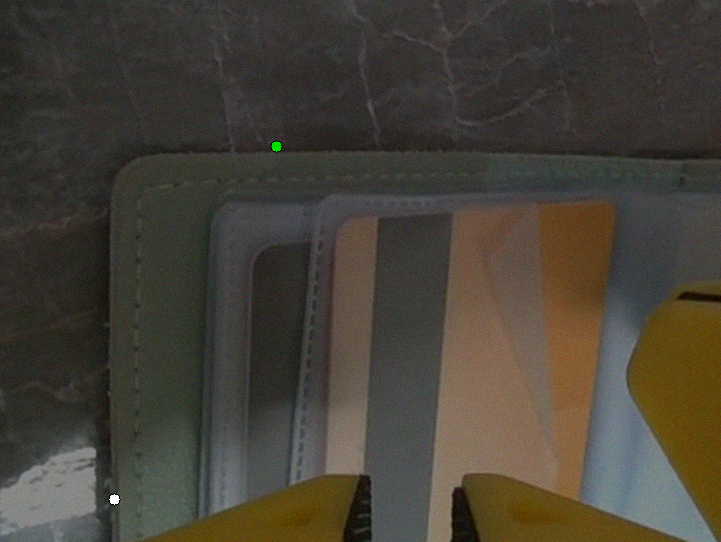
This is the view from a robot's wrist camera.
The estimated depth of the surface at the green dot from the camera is 108 mm.
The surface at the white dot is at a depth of 112 mm.
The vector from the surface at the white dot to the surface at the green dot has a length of 54 mm.
